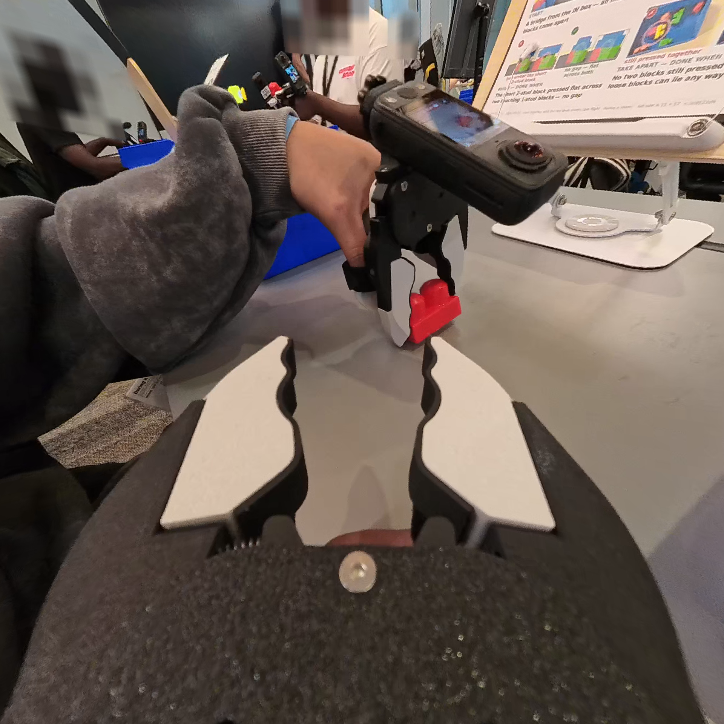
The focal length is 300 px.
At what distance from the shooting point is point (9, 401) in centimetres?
23.8

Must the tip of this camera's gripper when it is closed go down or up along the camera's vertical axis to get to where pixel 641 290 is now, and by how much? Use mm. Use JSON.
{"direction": "up", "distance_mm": 64}

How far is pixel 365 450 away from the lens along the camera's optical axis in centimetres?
21.5

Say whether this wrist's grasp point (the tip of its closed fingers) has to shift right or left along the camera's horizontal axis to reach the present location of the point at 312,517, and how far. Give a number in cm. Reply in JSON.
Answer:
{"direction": "left", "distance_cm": 3.0}

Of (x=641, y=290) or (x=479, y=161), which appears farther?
(x=641, y=290)

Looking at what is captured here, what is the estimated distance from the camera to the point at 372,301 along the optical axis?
276 mm

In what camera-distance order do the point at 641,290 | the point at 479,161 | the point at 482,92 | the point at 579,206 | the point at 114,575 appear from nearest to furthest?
1. the point at 114,575
2. the point at 479,161
3. the point at 641,290
4. the point at 482,92
5. the point at 579,206

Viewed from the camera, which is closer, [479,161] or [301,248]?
[479,161]

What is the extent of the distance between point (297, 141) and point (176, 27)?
411.2cm

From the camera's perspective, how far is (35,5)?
9.427 feet

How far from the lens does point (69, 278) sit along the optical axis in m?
0.227

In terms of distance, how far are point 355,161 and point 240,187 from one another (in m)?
0.085

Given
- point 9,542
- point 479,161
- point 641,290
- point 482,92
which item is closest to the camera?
point 479,161

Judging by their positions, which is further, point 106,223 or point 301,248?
point 301,248

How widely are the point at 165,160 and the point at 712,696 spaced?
400 mm

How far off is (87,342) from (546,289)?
447mm

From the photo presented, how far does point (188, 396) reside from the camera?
0.282m

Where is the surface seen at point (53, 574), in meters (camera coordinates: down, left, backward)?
(0.141, 0.205, -0.202)

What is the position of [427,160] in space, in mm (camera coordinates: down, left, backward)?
(-113, -37, -170)

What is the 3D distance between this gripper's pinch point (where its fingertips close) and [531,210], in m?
0.112

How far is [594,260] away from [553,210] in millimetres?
157

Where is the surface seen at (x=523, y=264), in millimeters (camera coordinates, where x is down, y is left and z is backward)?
(-125, -206, -387)

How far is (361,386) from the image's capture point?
0.861ft

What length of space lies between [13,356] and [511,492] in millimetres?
333

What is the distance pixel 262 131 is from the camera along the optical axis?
21.4 centimetres

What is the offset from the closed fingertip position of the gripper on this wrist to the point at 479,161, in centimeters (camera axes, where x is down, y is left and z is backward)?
(-9.1, -5.9, -0.9)

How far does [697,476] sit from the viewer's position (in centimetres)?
17.3
